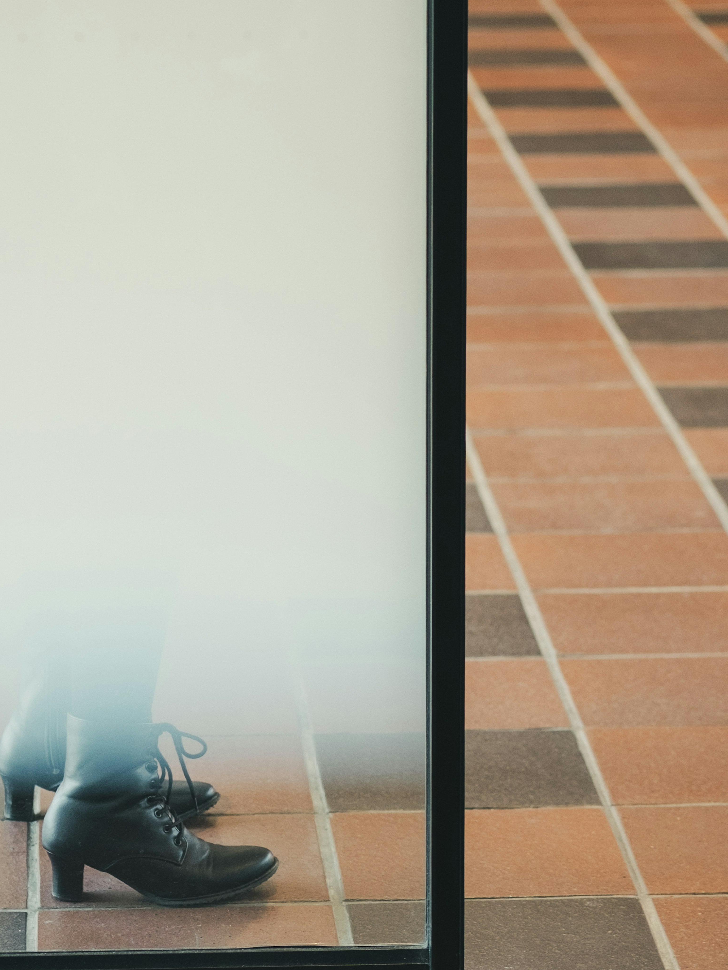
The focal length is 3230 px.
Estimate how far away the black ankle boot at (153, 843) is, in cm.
327.4
